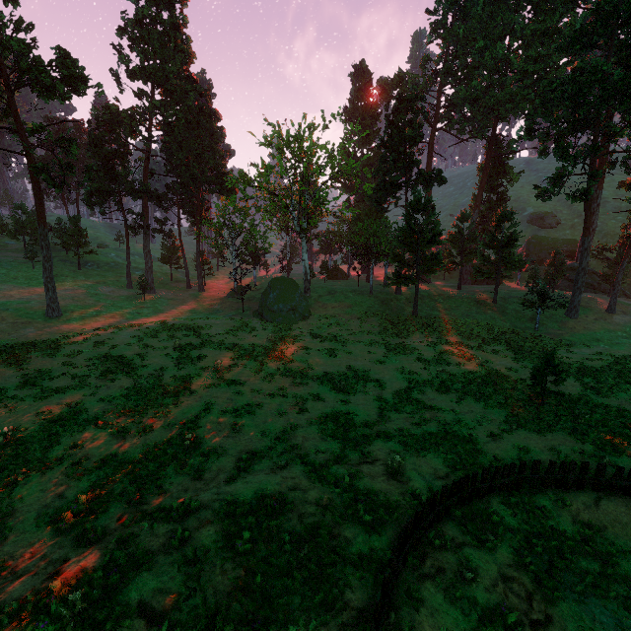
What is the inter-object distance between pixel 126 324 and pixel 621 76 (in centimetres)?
5130

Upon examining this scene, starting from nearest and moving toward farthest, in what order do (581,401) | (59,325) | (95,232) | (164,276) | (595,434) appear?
(595,434), (581,401), (59,325), (164,276), (95,232)

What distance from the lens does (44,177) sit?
2742 cm

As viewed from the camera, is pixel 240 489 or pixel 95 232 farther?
pixel 95 232

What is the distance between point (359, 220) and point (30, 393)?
46964 millimetres

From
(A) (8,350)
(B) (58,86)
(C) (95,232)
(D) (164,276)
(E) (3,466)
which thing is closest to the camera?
(E) (3,466)

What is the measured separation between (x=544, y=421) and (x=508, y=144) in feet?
170

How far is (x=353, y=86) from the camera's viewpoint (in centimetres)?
6181

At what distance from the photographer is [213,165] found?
48250 millimetres

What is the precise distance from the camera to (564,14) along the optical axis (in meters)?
42.6

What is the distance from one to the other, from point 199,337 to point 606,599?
29.0 meters

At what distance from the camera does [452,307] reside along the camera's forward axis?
40250 millimetres

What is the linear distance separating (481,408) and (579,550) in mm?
8467

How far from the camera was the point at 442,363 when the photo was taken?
2586cm

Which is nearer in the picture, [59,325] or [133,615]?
[133,615]

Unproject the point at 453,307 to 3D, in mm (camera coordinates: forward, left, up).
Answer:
(40250, -17546, 1069)

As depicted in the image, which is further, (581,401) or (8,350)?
(8,350)

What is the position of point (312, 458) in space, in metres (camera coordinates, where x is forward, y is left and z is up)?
(13.27, 0.15, -6.03)

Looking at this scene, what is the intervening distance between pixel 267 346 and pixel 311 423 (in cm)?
1246

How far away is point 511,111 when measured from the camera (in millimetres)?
42469

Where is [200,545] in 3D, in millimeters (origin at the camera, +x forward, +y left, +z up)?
(8297, 3021, -6054)

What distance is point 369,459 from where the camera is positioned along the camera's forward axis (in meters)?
13.4

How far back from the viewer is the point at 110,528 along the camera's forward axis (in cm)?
975
